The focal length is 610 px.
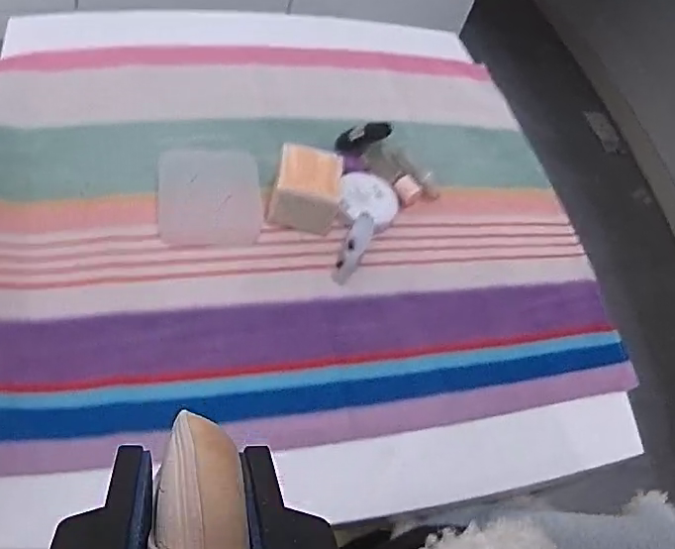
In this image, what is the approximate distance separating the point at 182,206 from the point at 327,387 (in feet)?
0.589

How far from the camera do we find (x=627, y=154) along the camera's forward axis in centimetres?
159.7

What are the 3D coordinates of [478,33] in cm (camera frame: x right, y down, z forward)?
(45.0, -70.8, 169.4)

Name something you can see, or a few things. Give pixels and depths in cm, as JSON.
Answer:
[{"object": "striped towel", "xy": [250, 338], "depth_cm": 43.7}, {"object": "frosted lid", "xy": [208, 196], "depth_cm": 47.2}, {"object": "low white table", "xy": [438, 487], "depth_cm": 41.9}, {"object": "grey tube", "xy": [354, 254], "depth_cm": 46.5}, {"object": "round white tin", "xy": [369, 199], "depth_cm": 52.3}, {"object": "orange-topped block", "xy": [305, 189], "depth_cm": 46.9}]

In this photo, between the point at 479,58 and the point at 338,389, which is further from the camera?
the point at 479,58

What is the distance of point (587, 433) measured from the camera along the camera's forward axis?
48.5 cm

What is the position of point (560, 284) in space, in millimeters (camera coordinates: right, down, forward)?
(219, 7, 564)

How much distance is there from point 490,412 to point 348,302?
14.3 centimetres

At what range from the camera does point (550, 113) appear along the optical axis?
1.567 metres

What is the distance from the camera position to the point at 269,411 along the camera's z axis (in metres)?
0.411

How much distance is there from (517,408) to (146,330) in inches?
11.71

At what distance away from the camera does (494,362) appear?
1.611 ft

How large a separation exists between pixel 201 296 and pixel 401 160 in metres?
0.231

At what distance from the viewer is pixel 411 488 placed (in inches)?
16.26

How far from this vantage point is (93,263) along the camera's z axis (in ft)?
1.412

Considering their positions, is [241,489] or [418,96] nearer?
[241,489]

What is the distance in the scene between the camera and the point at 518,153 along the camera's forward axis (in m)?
0.653

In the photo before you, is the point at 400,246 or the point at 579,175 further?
the point at 579,175
